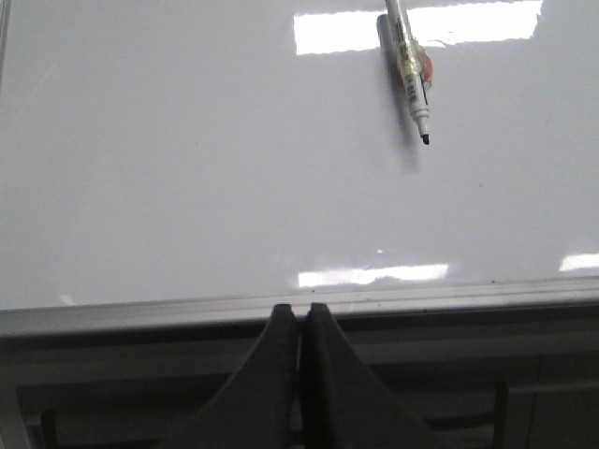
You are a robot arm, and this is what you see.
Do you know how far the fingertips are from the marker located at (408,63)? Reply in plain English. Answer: The distance from the fingertips to the marker located at (408,63) is 11.6 inches.
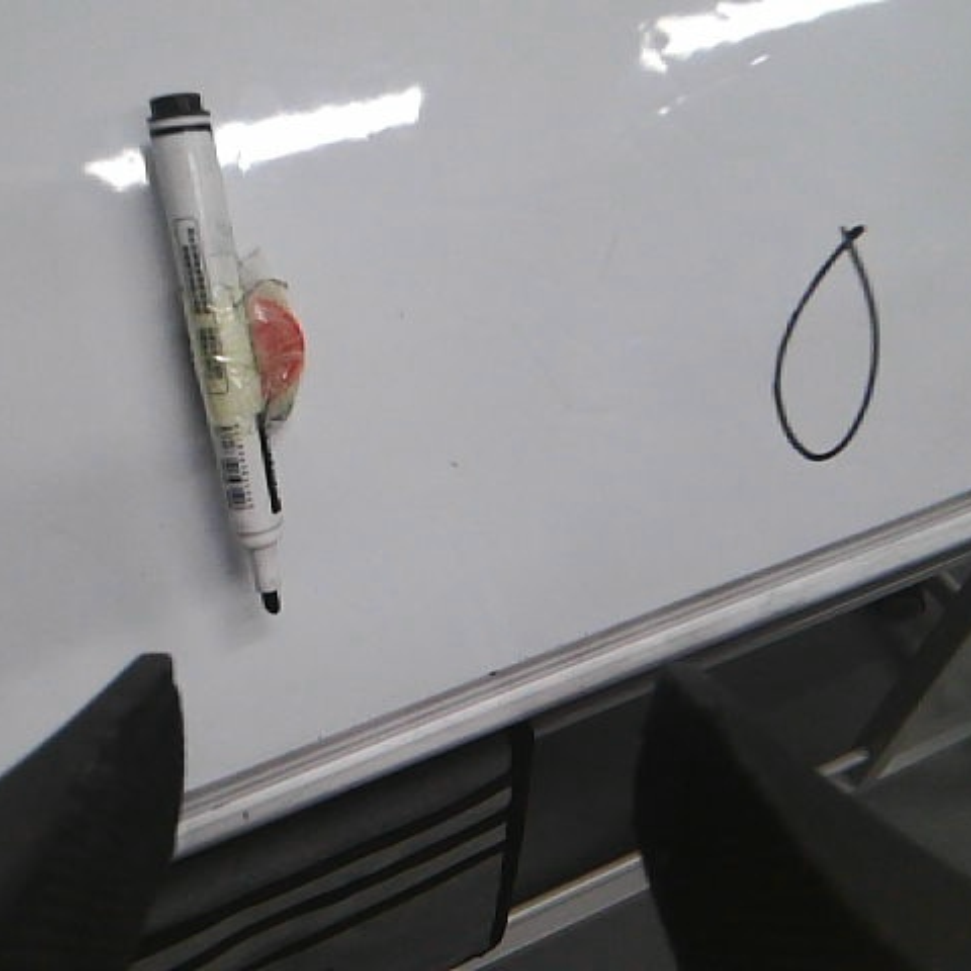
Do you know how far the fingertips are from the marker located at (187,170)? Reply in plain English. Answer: The distance from the fingertips to the marker located at (187,170) is 6.5 inches.
